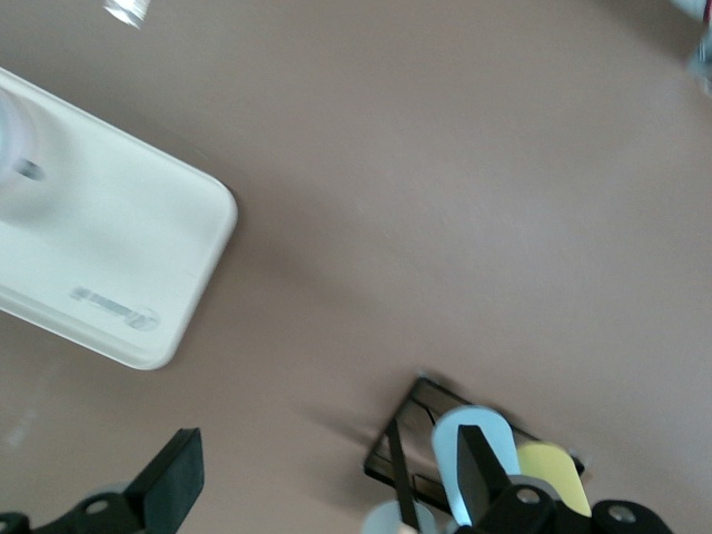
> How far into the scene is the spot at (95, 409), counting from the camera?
It's roughly 47.6 centimetres from the lens.
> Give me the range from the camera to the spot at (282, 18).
40.6 centimetres, roughly.
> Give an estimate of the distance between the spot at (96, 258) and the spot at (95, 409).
About 17.2 centimetres apart.
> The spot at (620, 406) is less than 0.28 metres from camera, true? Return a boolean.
false
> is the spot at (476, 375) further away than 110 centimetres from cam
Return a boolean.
false
